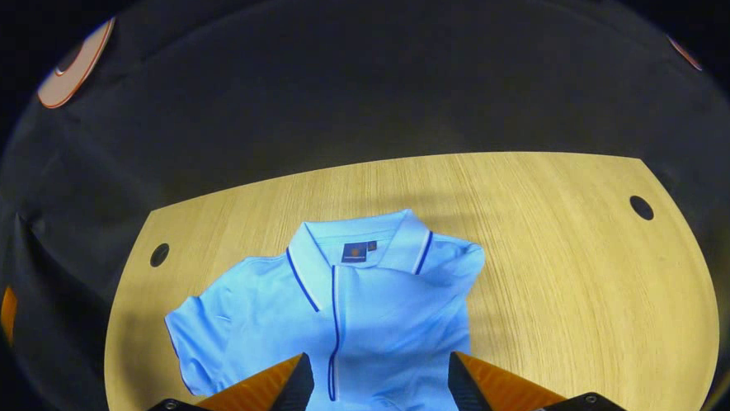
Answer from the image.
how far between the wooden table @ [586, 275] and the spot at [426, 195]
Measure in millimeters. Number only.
243
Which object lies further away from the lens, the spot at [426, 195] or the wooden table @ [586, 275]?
spot at [426, 195]
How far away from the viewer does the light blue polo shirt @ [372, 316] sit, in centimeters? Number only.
23.6
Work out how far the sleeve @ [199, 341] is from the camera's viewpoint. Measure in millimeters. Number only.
248
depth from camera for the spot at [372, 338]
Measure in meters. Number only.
0.221
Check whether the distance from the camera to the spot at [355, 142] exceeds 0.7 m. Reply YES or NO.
NO
